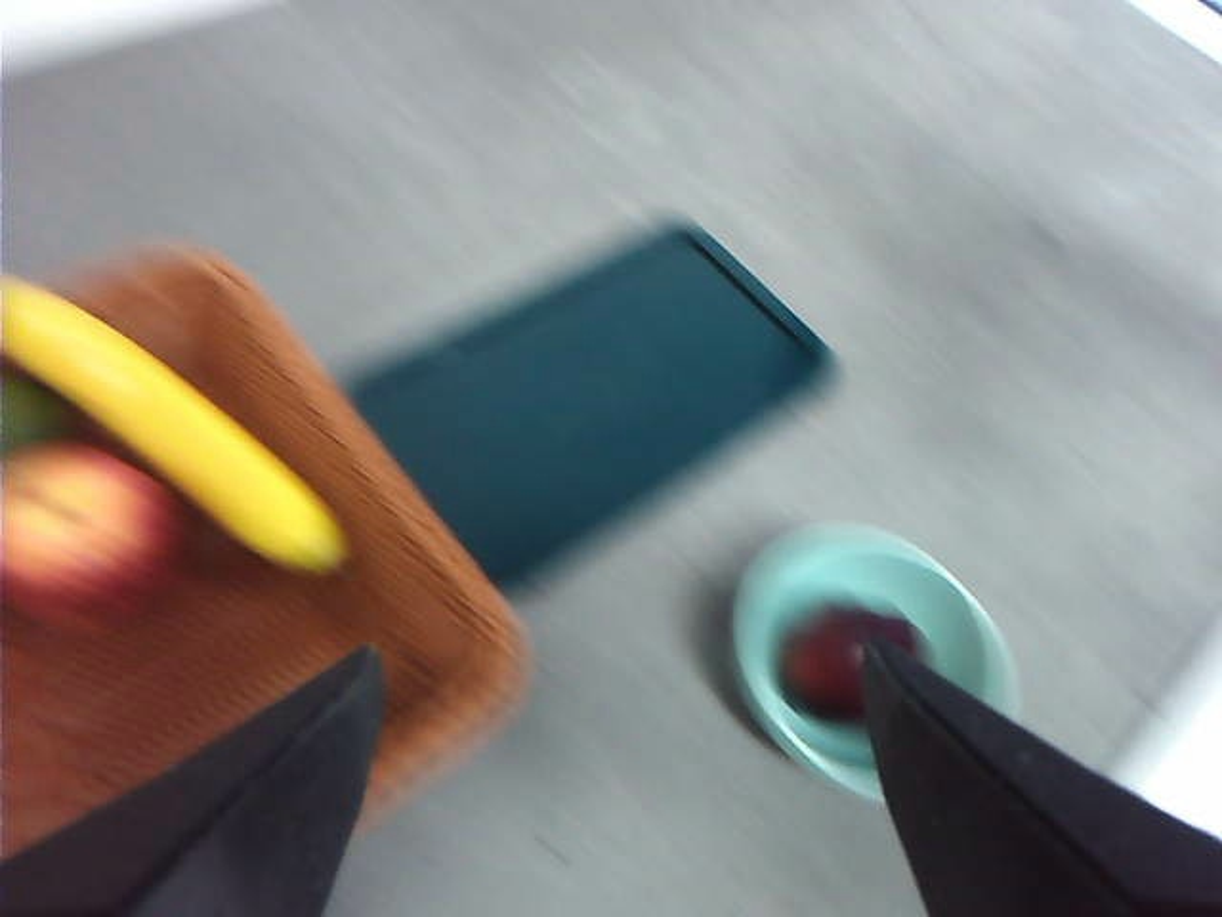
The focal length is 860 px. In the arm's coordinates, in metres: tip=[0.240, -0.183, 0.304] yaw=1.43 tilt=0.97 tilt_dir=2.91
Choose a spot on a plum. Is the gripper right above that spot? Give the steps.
Plum: pixel (844, 658)
Where the gripper would land: below the picture
Gap right in the picture ≈ 0.127 m
Gap up in the picture ≈ 0.100 m
Picture right, in the arm's axes = (cos(yaw), sin(yaw)) = (cos(1.43), sin(1.43)) = (0.140, 0.990)
Picture up, in the arm's axes = (-sin(yaw), cos(yaw)) = (-0.990, 0.140)
Move = gap right × picture right + gap up × picture up = 0.127 × (0.140, 0.990) + 0.100 × (-0.990, 0.140) = (-0.081, 0.140) m
Goal = tip + move = (0.240, -0.183) + (-0.081, 0.140) = (0.159, -0.043) m
Distance to move = √((-0.081)² + 0.140²) = 0.162 m
Lined up (within 0.02 m)? 0.162 ≥ 0.02, so no
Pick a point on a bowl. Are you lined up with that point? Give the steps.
Bowl: pixel (955, 650)
Where the gripper would land: below the picture
Gap right in the picture ≈ 0.191 m
Gap up in the picture ≈ 0.115 m
Picture right, in the arm's axes = (cos(yaw), sin(yaw)) = (cos(1.43), sin(1.43)) = (0.140, 0.990)
Picture up, in the arm's axes = (-sin(yaw), cos(yaw)) = (-0.990, 0.140)
Move = gap right × picture right + gap up × picture up = 0.191 × (0.140, 0.990) + 0.115 × (-0.990, 0.140) = (-0.087, 0.205) m
Goal = tip + move = (0.240, -0.183) + (-0.087, 0.205) = (0.153, 0.022) m
Distance to move = √((-0.087)² + 0.205²) = 0.223 m
Lined up (within 0.02 m)? 0.223 ≥ 0.02, so no
